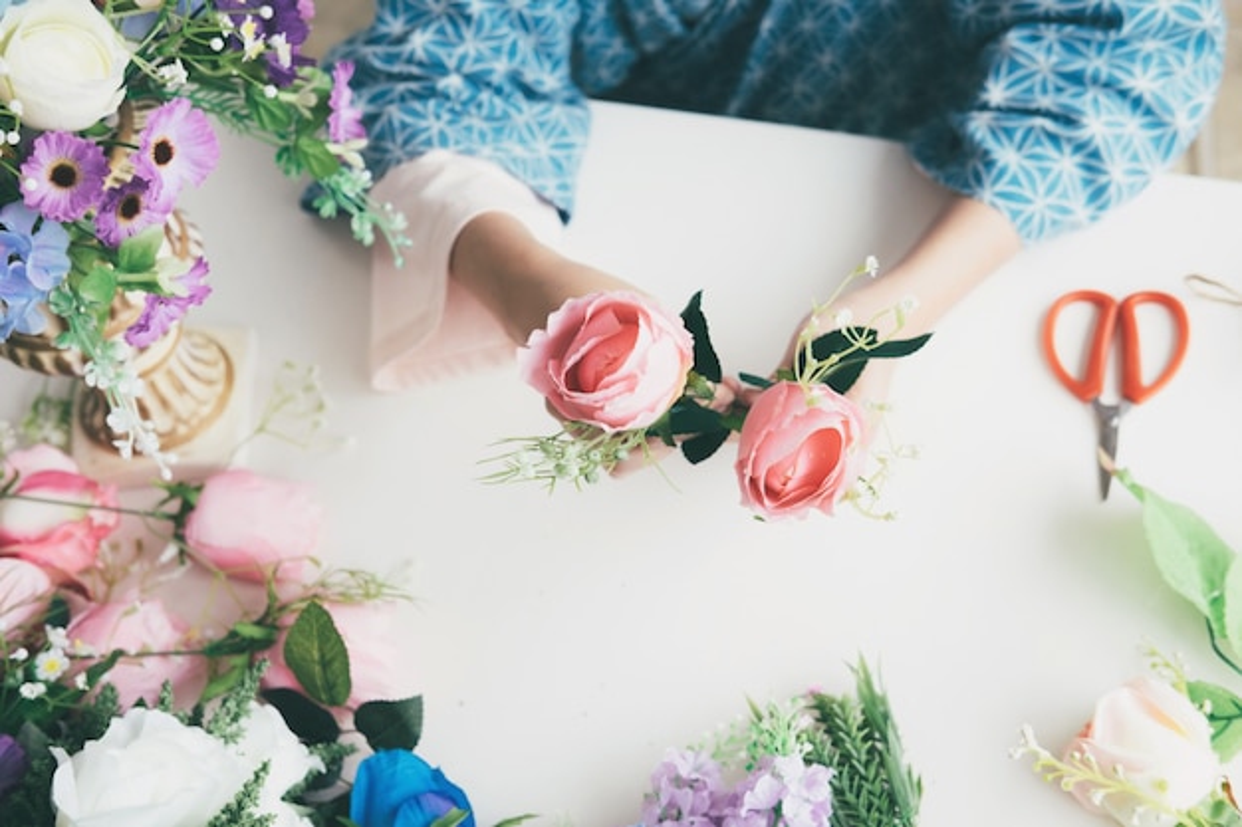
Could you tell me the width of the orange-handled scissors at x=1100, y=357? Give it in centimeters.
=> 9.7
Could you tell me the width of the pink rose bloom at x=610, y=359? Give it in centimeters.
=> 9.4
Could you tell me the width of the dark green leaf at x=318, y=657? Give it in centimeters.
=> 3.5
